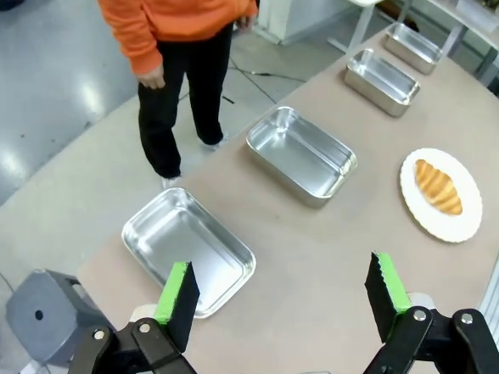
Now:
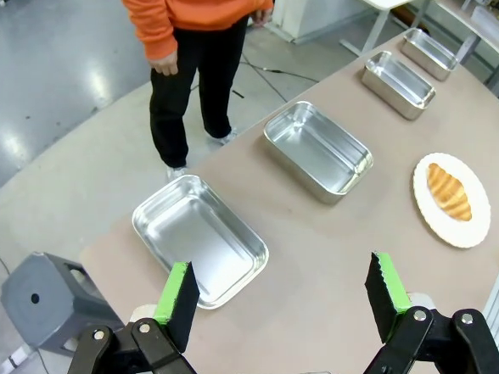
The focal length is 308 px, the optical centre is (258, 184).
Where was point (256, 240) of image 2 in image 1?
[243, 248]
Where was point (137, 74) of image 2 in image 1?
[126, 86]
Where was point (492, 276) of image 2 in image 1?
[487, 268]
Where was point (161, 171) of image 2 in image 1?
[156, 182]
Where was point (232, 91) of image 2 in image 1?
[223, 97]
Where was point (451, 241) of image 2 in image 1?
[442, 236]
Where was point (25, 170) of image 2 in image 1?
[23, 188]
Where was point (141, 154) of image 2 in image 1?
[135, 166]
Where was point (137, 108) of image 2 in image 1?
[130, 121]
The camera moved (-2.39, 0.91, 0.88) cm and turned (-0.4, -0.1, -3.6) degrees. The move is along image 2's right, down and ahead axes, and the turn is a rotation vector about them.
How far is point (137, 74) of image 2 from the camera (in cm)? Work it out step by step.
In image 1: (126, 86)
Lens distortion: too large to triangulate
Estimated depth: about 183.2 cm
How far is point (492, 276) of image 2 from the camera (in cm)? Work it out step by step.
In image 1: (487, 268)
Lens distortion: too large to triangulate
Estimated depth: about 50.2 cm
